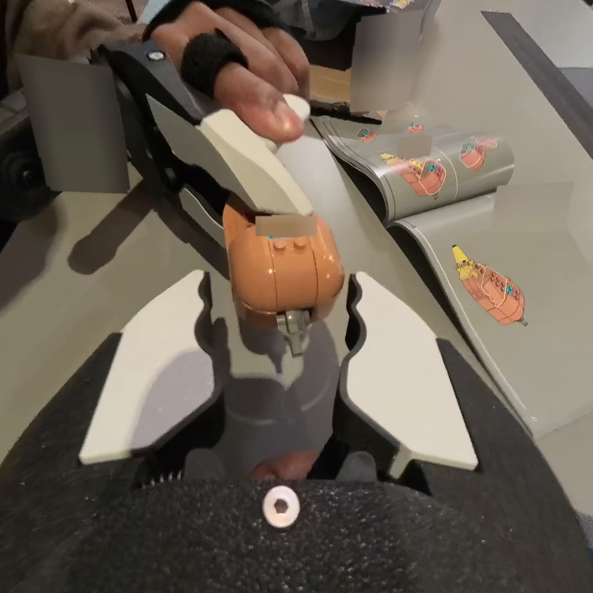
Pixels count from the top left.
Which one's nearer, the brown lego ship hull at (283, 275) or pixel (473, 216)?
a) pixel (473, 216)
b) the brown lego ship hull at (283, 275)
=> b) the brown lego ship hull at (283, 275)
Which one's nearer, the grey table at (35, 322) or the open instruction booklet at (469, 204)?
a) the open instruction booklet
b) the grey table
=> b) the grey table
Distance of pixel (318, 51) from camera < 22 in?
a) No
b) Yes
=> b) Yes
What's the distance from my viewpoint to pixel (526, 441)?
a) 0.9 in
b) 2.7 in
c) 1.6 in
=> b) 2.7 in
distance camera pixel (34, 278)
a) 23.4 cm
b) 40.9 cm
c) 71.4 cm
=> a) 23.4 cm
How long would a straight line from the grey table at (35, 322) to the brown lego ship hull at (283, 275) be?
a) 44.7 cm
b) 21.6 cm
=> b) 21.6 cm
